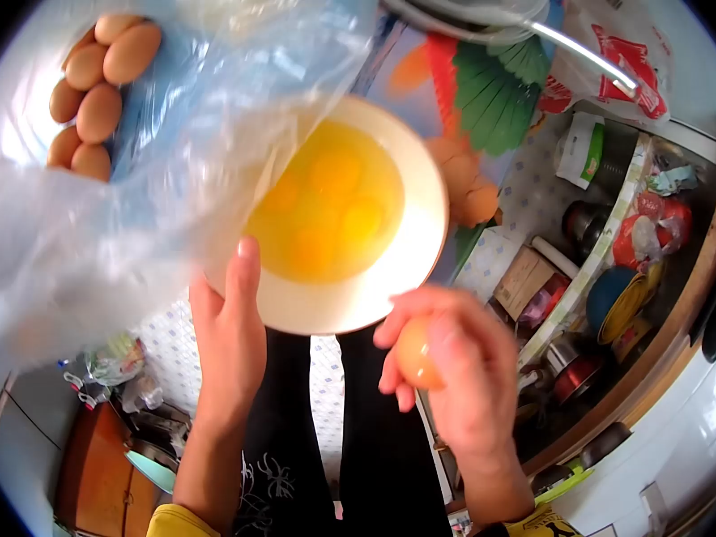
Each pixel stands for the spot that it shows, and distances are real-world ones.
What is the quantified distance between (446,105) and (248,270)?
0.645 feet

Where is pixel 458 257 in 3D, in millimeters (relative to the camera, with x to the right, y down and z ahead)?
(102, -12, 266)

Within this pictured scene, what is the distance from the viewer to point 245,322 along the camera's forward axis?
0.15 meters

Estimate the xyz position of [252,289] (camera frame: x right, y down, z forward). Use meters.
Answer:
(-0.063, 0.012, 0.155)

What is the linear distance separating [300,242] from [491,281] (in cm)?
93.9

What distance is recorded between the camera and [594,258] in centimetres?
56.2

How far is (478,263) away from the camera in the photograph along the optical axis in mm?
910

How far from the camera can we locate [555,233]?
34.41 inches

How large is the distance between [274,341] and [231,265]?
0.762 ft

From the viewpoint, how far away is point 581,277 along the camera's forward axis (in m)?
0.59

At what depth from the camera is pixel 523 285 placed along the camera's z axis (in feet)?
2.79

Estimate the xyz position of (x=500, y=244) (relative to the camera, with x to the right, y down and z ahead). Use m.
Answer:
(0.504, -0.088, 0.886)

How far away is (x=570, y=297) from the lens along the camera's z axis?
616 mm

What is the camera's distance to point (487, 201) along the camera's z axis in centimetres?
19.1

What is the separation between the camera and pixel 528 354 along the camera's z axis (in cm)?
72.0
